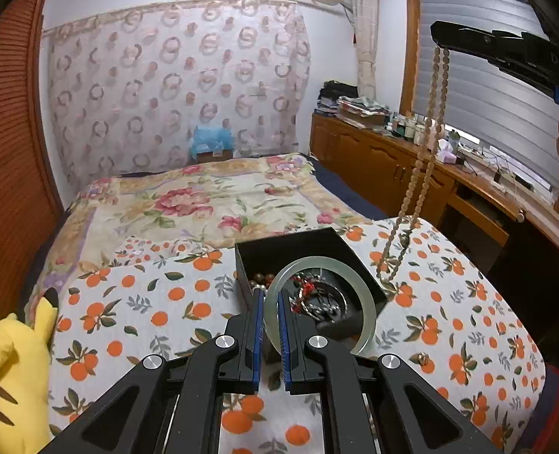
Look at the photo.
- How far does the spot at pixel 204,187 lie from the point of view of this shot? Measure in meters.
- 1.124 meters.
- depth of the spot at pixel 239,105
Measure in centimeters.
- The camera is 181.6 centimeters from the spot at pixel 239,105.
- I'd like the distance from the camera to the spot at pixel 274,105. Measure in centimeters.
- It's 190.0 centimeters away.
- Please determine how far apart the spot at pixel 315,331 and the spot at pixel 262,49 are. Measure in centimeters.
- Close to 216.0 centimeters.
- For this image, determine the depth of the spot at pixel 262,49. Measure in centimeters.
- Maybe 157.6 centimeters.
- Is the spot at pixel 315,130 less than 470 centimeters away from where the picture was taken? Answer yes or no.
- yes
